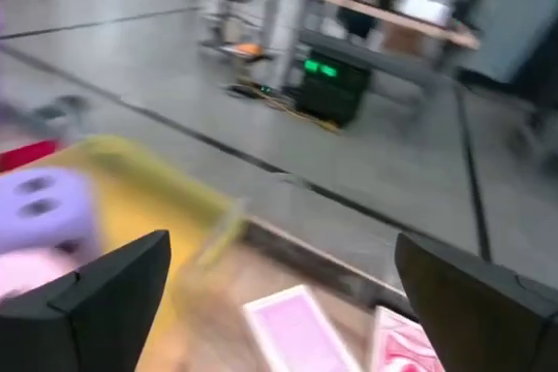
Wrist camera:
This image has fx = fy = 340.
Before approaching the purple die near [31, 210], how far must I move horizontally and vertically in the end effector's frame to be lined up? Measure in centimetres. Left: 17.3 centimetres / down: 4.6 centimetres.
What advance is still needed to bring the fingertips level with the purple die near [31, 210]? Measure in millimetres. 126 millimetres.
